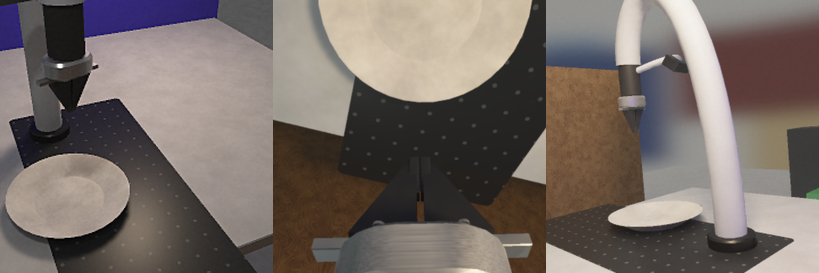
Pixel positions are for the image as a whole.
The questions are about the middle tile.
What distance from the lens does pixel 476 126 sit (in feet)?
1.357

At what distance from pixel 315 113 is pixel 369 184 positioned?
39.6 cm

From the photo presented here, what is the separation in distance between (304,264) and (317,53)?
0.423m

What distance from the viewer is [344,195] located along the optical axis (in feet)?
2.380

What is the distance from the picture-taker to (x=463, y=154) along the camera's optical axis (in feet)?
1.465

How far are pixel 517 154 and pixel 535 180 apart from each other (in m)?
0.070

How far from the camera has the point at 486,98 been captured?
386 millimetres

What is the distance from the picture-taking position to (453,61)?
34.9 cm

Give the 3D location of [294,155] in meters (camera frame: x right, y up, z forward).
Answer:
(-0.309, -0.052, 0.781)

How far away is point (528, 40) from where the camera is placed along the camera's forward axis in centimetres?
33.7

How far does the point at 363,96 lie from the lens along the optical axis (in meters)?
0.392

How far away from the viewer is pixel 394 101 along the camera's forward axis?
1.296 feet

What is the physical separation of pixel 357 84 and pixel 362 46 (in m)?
0.058

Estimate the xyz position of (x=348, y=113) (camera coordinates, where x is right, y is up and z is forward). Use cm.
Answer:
(-8.6, 3.2, 41.0)

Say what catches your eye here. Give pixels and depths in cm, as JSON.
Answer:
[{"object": "plate", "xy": [424, 42], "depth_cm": 34.0}]
